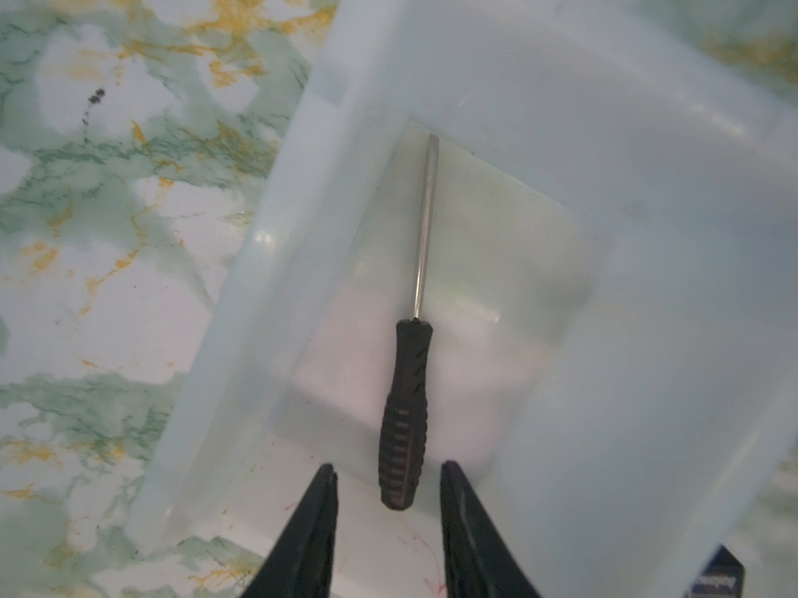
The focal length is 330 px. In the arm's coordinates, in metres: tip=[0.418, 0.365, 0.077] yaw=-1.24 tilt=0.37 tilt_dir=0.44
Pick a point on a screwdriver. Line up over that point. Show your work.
Screwdriver: at (405, 412)
Where the gripper would land: (383, 407)
Error right in the picture ~ 0.009 m
Error up in the picture ~ 0.000 m
Picture right, in the arm's axes = (cos(yaw), sin(yaw)) = (cos(-1.24), sin(-1.24)) = (0.325, -0.946)
Picture up, in the arm's axes = (-sin(yaw), cos(yaw)) = (0.946, 0.325)
Move = error right * picture right + error up * picture up = 0.009 * (0.325, -0.946) + 0.000 * (0.946, 0.325) = (0.003, -0.009) m
Goal = tip + move = (0.418, 0.365) + (0.003, -0.009) = (0.421, 0.356) m
Distance to move = sqrt(0.003**2 + (-0.009)**2) = 0.009 m
Lined up before the move (within 0.02 m)? 0.009 < 0.02, so yes
